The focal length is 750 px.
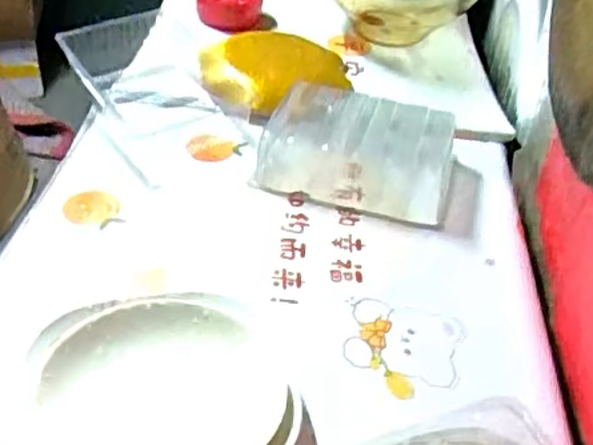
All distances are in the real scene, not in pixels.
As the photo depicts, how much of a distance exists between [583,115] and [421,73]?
53.2 cm

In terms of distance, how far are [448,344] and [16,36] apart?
1676 mm

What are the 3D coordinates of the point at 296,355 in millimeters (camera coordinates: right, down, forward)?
(0, 107, 607)

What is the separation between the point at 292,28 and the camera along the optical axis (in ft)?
3.472

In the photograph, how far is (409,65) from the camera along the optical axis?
3.355 ft

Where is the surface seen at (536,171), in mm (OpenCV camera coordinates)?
(264, -56, 823)

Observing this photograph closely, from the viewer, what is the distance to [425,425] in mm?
498

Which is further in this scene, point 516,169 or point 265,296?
point 516,169

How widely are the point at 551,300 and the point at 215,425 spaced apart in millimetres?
337

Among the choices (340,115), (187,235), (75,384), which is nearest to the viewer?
(75,384)

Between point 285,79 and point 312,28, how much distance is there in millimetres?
137

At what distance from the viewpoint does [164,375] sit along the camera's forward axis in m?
0.581

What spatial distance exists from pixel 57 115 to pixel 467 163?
4.658ft

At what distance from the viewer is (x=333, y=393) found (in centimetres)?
59.7

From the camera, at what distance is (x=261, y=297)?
0.651 meters

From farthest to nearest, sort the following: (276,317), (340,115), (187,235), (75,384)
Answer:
1. (340,115)
2. (187,235)
3. (276,317)
4. (75,384)

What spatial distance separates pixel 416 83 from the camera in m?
1.030

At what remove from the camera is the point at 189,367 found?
583mm

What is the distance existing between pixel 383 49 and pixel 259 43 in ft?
0.578

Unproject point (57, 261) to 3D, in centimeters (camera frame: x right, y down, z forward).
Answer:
(-21.7, 3.6, 68.9)

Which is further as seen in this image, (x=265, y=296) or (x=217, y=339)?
(x=265, y=296)

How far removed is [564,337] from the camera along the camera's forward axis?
667 millimetres

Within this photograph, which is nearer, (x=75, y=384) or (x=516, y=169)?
(x=75, y=384)
